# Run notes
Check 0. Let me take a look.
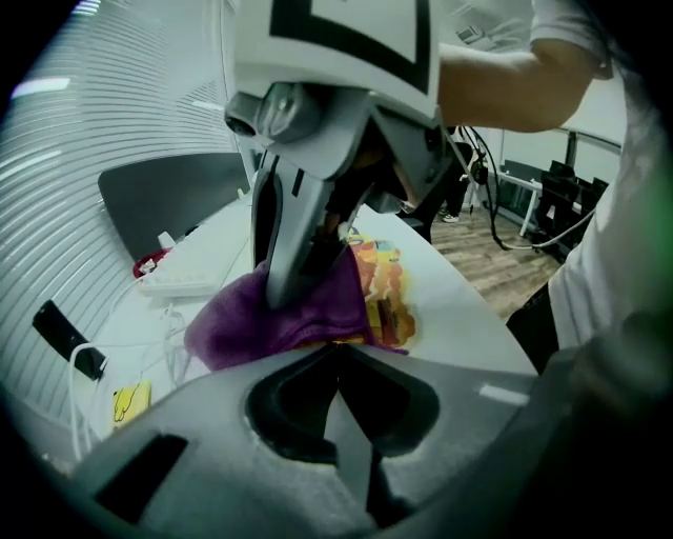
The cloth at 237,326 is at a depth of 109 mm.
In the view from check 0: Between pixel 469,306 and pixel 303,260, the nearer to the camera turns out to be pixel 303,260.
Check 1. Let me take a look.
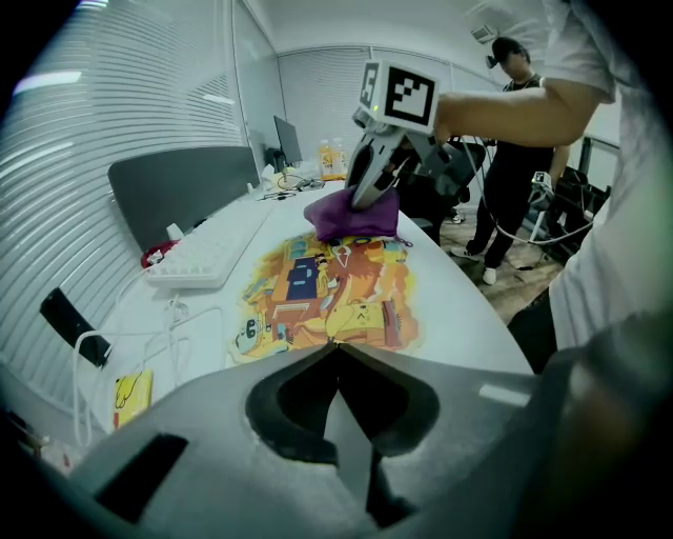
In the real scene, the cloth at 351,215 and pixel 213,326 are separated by 226 mm, point to point.
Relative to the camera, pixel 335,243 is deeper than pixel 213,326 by 102 mm.
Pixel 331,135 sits 1679 mm from the camera.
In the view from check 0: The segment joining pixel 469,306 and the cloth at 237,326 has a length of 212 mm.
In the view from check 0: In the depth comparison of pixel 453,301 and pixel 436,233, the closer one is pixel 453,301.
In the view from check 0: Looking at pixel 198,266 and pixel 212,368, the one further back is pixel 198,266.
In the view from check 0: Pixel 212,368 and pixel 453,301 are 215 mm apart.
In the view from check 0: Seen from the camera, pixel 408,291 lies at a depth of 154 mm.
